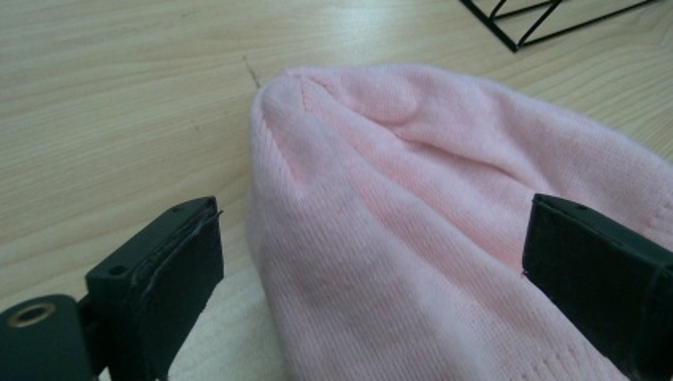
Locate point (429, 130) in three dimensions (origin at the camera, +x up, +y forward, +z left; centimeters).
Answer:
(3.2, 18.3, -4.9)

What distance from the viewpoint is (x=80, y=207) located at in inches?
6.40

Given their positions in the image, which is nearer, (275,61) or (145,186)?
(145,186)

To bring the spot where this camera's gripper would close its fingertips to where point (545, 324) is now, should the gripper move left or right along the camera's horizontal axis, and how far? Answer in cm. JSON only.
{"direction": "right", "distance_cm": 7.1}

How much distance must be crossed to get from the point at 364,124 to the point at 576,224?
0.388ft

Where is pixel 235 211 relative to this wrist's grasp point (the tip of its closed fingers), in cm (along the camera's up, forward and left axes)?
(-0.3, 5.6, 5.9)

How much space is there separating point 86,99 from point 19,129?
1.35 inches

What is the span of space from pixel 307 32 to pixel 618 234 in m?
0.219

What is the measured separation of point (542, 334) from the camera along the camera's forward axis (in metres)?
0.132

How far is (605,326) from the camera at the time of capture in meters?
0.071

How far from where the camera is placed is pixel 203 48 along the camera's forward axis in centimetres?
22.1

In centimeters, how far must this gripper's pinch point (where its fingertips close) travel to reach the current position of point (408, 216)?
4.6

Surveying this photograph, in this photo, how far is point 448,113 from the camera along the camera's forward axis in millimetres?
182

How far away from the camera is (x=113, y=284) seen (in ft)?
0.186

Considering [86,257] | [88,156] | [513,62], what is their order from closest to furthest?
[86,257]
[88,156]
[513,62]

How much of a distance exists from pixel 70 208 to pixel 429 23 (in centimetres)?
25.4

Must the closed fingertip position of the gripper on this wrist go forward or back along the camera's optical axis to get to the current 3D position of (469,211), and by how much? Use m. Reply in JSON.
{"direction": "forward", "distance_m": 0.057}

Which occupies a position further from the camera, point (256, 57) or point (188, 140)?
point (256, 57)

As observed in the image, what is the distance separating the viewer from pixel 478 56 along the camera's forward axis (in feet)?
0.797

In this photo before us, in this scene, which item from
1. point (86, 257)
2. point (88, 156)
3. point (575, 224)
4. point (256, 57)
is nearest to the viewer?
point (575, 224)

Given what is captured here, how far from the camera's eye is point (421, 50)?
0.787 ft

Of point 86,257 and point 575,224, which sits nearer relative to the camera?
point 575,224

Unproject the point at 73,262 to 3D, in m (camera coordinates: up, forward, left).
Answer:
(-0.032, 0.150, 0.116)

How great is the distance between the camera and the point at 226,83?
20.8 cm

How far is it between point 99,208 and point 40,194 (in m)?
0.029

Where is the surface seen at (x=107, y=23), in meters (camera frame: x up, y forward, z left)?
(0.109, 0.223, 0.150)

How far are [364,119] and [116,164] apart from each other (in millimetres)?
129
